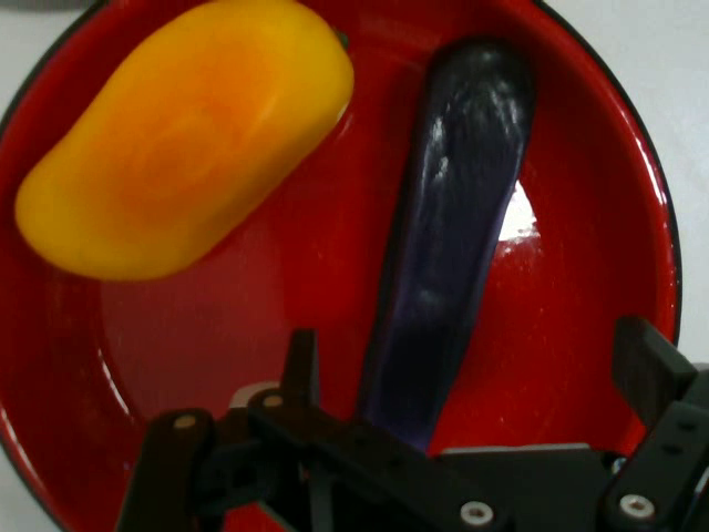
- Quick one: the red plate at [587, 278] nearer the lens than the dark purple eggplant at [460, 200]? Reply YES or NO.
- NO
- Quick one: pixel [196, 223] nearer the lens than pixel [371, 448]? Reply YES or NO.
- NO
- Quick one: pixel [330, 114] nearer the lens than pixel [455, 422]? Reply YES or NO.
- YES
- For the log: distance between the red plate at [587, 278] and the yellow-orange mango at [183, 133]? Round it. Answer in a sentence.
- I'd say 15 cm.
- The yellow-orange mango at [183, 133] — depth? Round it. Answer in a sentence.
- It's about 20 cm away.
- Distance of pixel [198, 146] from the lens? Round it. Answer in a sentence.
- That's 20 cm.
- the depth at pixel [502, 41]? Round it. Answer in a sentence.
- It's roughly 22 cm from the lens.
